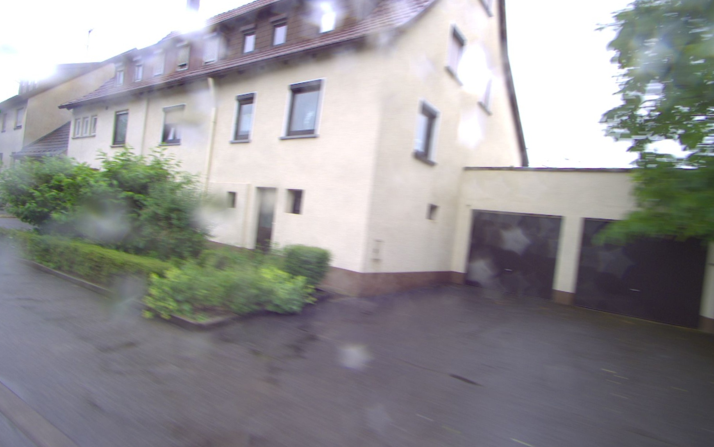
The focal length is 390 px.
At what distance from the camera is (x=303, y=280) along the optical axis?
6.26 m

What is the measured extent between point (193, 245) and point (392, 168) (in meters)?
4.25

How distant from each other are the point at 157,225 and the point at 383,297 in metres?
4.65

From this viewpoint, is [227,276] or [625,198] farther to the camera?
[625,198]

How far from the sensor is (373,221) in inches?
312

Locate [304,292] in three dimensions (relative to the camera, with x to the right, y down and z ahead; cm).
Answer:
(-90, 114, 660)

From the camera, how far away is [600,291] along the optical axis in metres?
9.45

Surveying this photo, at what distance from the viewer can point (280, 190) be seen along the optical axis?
30.9ft

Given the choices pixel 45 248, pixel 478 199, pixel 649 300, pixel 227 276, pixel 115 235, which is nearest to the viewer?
pixel 227 276

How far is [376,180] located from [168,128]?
917 centimetres

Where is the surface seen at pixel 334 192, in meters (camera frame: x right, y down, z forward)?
(-0.49, -0.65, 8.39)

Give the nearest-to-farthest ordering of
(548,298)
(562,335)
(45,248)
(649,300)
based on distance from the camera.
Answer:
(562,335)
(45,248)
(649,300)
(548,298)

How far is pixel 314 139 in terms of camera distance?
8.89 m

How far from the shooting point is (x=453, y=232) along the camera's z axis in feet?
37.0

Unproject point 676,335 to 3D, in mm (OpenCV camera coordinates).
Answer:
(6334, 2138, 7557)

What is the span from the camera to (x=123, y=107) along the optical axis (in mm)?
15234

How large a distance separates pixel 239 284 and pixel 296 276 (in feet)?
5.20

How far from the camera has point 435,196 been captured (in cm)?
1008

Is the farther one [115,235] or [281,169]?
[281,169]

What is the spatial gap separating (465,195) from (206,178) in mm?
7642

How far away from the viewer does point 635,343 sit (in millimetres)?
6569

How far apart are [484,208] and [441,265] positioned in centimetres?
203

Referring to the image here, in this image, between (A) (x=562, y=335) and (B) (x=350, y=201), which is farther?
(B) (x=350, y=201)
